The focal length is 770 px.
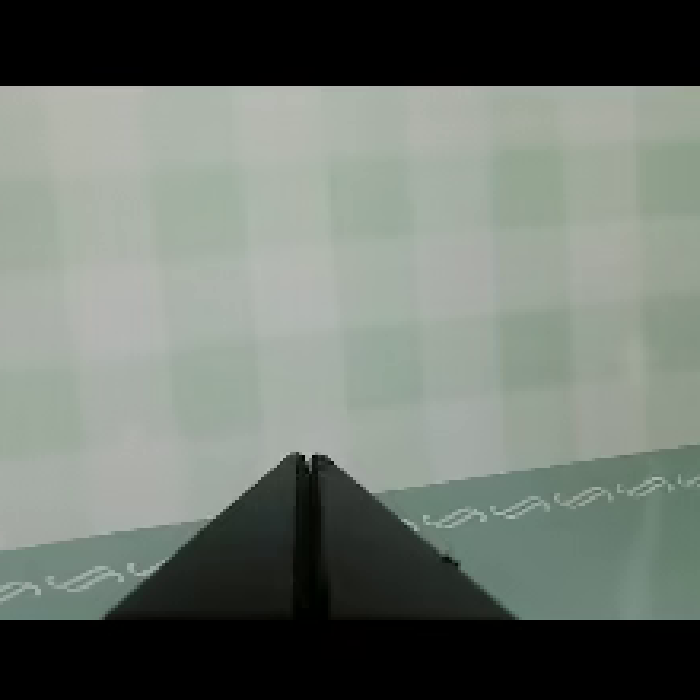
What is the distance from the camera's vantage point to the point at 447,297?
365 millimetres

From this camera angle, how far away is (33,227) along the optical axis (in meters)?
0.316

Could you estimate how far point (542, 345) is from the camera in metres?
0.379

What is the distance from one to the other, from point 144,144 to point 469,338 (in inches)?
6.78

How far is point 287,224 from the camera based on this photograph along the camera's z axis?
342mm

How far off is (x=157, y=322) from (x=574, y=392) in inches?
8.12

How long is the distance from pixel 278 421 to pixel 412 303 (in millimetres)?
83

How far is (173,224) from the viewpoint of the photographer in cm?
33.0

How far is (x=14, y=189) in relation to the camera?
0.313m

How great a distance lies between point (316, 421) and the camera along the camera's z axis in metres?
0.354

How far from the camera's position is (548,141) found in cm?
37.1

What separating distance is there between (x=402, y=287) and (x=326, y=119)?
8.3cm

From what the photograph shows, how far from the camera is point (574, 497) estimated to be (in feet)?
1.282

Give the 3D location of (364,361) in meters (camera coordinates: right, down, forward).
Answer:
(0.007, 0.005, 0.357)

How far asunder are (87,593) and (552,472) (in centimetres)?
22.9

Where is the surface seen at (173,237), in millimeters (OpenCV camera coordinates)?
(-77, -49, 330)

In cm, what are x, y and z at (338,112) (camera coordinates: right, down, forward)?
(-0.5, -10.6, 34.4)

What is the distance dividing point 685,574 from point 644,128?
0.232m
